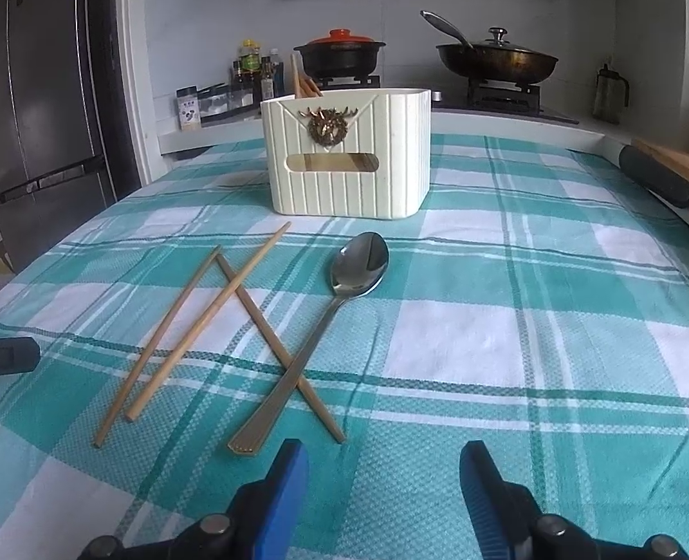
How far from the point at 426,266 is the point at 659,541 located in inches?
10.29

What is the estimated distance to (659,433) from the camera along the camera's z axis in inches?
5.62

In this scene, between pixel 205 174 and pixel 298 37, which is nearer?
pixel 205 174

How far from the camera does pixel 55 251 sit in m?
0.458

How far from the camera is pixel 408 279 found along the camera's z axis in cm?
28.8

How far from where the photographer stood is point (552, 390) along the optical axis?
181 mm

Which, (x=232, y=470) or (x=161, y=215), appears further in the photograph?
(x=161, y=215)

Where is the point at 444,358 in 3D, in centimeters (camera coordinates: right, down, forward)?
(5.6, 4.3, 21.1)

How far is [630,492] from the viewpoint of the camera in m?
0.120

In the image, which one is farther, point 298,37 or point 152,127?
point 298,37

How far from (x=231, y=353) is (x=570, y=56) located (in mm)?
1388

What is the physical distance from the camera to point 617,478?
12.8 centimetres

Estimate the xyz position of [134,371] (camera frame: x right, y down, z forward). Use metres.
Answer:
(-0.133, 0.052, 0.219)

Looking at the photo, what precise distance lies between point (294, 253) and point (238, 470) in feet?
0.691

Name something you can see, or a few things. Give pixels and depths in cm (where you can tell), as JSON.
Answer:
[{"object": "pan", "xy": [495, 62], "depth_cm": 80.2}, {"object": "fridge", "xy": [42, 91]}, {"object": "red-lidded pot", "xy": [344, 53], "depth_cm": 93.4}, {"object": "chopsticks", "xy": [150, 346], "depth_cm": 24.1}]

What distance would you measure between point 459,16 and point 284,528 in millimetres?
1422

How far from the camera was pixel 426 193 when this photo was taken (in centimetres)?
44.4

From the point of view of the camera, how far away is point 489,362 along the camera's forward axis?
20.6 centimetres
